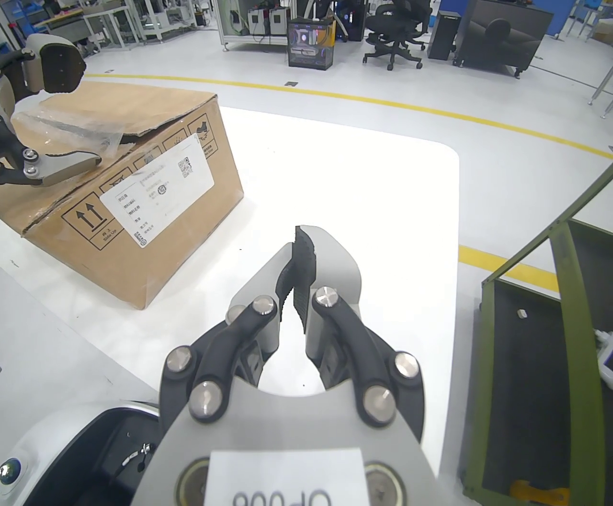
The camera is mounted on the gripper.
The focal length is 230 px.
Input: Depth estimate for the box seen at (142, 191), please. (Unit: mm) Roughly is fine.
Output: about 240 mm
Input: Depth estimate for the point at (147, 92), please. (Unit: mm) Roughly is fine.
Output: about 294 mm
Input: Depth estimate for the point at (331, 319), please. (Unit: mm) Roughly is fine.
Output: about 82 mm
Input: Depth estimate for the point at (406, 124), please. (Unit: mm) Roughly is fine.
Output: about 1729 mm
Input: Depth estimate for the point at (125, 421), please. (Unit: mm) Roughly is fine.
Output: about 509 mm
